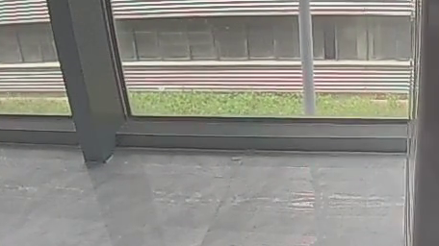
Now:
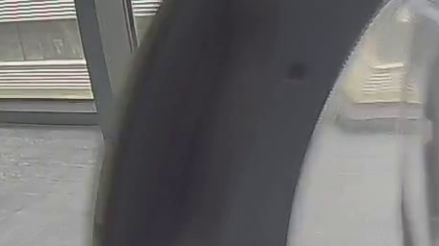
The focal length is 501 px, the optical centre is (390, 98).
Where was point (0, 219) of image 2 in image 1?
out of view
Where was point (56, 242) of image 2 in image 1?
out of view
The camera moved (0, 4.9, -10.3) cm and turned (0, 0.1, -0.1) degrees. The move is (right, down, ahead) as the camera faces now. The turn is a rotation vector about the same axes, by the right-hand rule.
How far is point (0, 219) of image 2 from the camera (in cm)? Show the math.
In image 1: out of view, so can't triangulate
Depth ~ 96.0 cm
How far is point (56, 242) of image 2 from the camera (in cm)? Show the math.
In image 1: out of view, so can't triangulate
Depth ~ 91.1 cm
